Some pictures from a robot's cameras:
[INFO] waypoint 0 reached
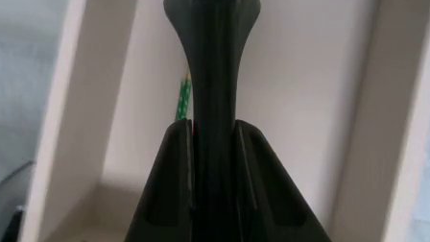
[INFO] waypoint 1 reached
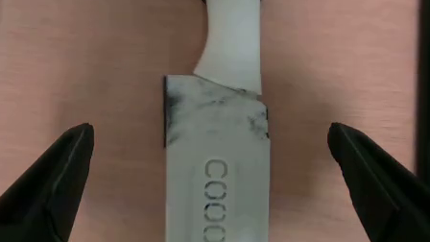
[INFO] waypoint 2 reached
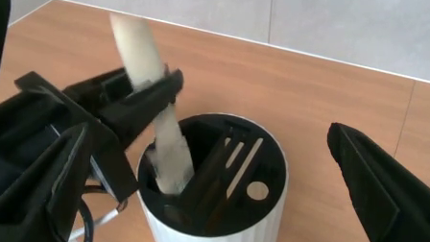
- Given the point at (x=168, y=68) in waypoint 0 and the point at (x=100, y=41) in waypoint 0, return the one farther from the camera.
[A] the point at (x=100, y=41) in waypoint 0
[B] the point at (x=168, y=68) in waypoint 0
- [B] the point at (x=168, y=68) in waypoint 0
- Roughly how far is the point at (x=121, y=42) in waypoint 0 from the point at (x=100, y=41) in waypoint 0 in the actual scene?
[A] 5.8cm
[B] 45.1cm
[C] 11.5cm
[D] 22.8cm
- [A] 5.8cm
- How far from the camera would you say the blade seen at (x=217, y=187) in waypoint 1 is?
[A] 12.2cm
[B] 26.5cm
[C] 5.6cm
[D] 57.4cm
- [A] 12.2cm
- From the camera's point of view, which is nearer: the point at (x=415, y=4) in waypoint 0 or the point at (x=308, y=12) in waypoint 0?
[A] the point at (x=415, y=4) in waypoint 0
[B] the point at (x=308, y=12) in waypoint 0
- [A] the point at (x=415, y=4) in waypoint 0
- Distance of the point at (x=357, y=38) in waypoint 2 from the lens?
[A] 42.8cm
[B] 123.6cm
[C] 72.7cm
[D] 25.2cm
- [C] 72.7cm
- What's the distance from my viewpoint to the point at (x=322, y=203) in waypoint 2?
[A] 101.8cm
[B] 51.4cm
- [B] 51.4cm
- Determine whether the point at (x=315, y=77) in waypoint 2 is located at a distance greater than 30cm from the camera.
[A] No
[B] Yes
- [B] Yes
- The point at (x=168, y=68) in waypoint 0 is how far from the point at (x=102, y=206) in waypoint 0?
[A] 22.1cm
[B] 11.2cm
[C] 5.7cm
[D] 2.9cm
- [A] 22.1cm
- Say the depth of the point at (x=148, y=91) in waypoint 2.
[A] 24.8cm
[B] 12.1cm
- [A] 24.8cm
